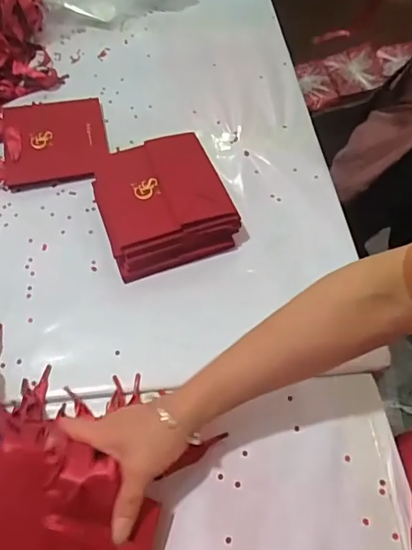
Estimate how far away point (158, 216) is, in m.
0.55
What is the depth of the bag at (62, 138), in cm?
66.5
